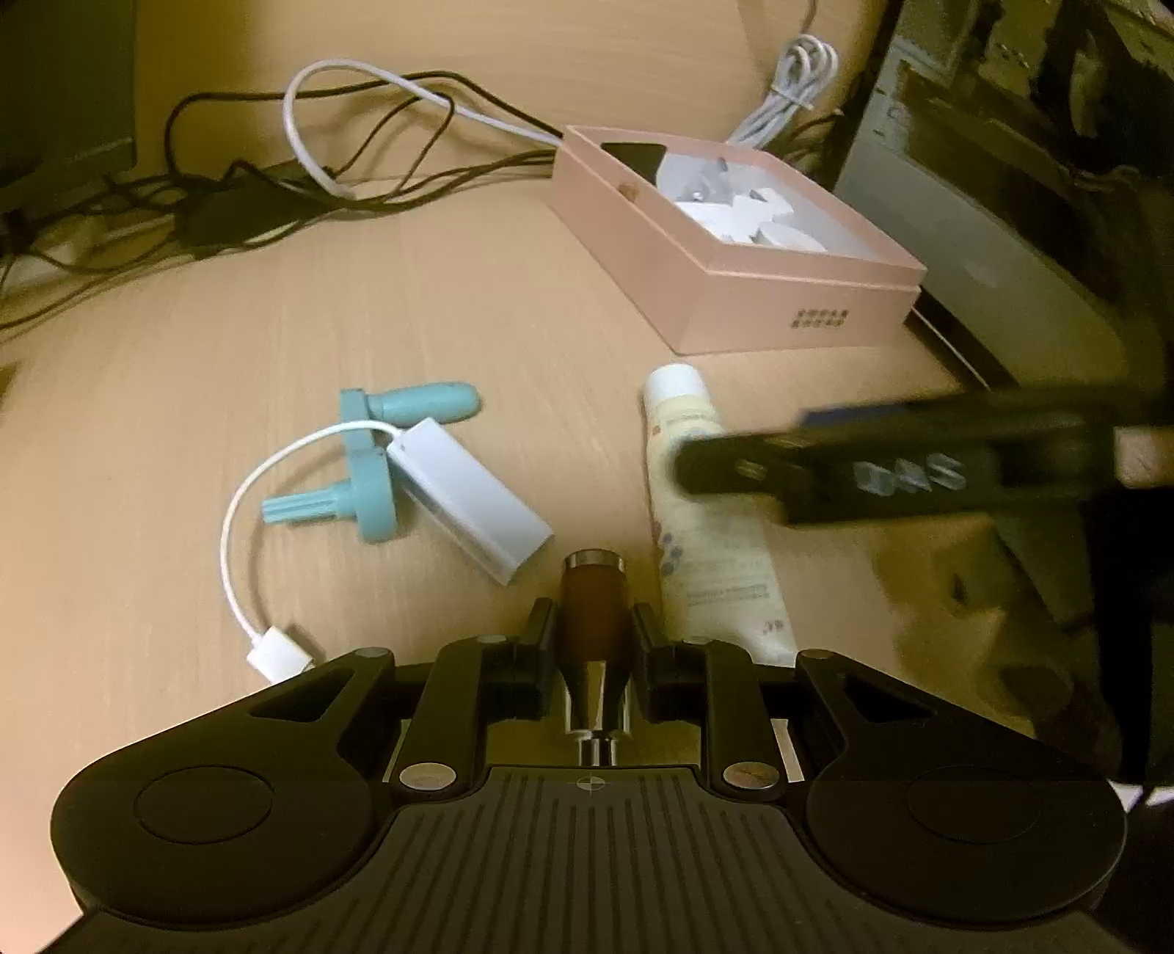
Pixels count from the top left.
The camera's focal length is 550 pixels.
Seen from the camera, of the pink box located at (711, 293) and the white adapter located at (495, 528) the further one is the pink box.
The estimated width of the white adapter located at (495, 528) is 2.5 centimeters.
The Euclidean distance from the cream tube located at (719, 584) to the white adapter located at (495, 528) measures 7.4 centimeters.
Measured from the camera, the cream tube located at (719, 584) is 17.1 centimeters away.
